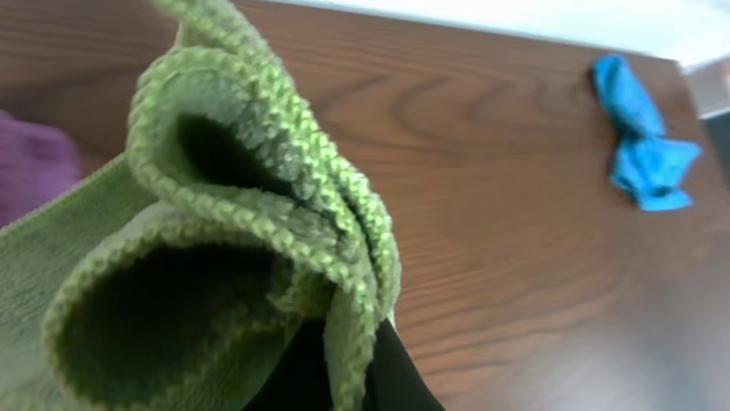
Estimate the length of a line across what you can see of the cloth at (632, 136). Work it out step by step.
Real span ≈ 22.2 cm
Opposite edges: (598, 95), (689, 203)
Span in pixels = √((689 − 598)² + (203 − 95)²) = 141 px
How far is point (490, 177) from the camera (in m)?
0.460
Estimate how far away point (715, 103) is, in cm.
108.3
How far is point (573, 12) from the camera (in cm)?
59.3
